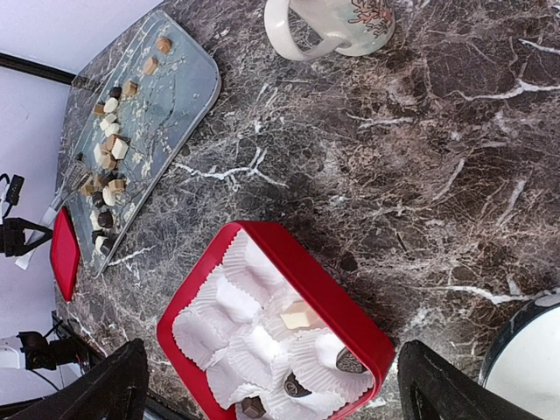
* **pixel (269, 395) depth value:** 0.26 m.
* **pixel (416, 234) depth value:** 0.22 m.
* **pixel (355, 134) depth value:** 0.25 m.
